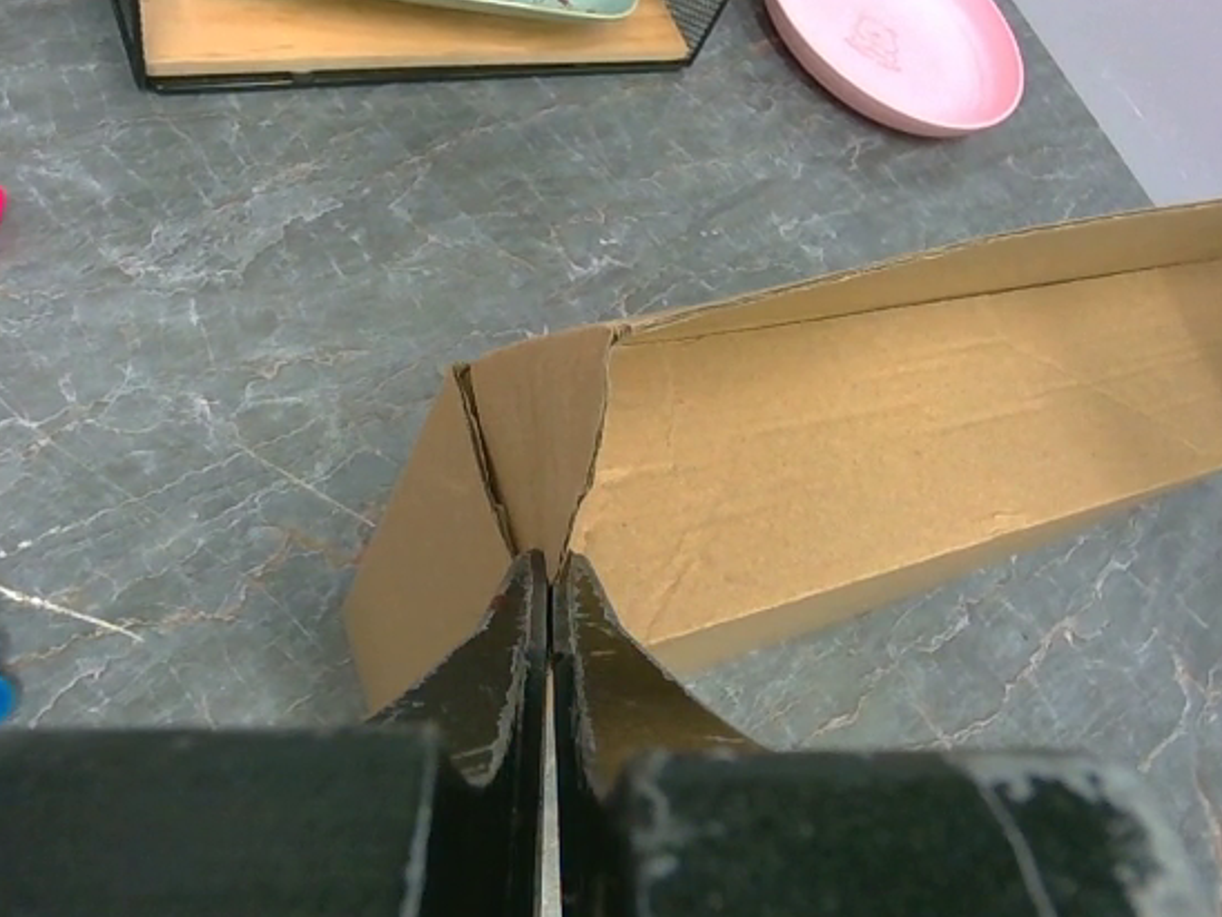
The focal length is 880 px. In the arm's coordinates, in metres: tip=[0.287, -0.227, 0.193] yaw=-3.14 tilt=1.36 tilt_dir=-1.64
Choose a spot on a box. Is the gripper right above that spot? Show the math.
Box: pixel (770, 465)
Where the gripper would land: (386, 749)
Offset right in the image ≈ 0.050 m
Offset up in the image ≈ 0.034 m
Image right, in the arm's axes = (cos(yaw), sin(yaw)) = (cos(-3.14), sin(-3.14)) = (-1.000, -0.002)
Image up, in the arm's axes = (-sin(yaw), cos(yaw)) = (0.002, -1.000)
Move = offset right × image right + offset up × image up = 0.050 × (-1.000, -0.002) + 0.034 × (0.002, -1.000) = (-0.050, -0.034) m
New position = tip + move = (0.287, -0.227) + (-0.050, -0.034) = (0.237, -0.261) m
Distance to move = √((-0.050)² + (-0.034)²) = 0.060 m
Lined up (within 0.02 m)? 0.060 ≥ 0.02, so no
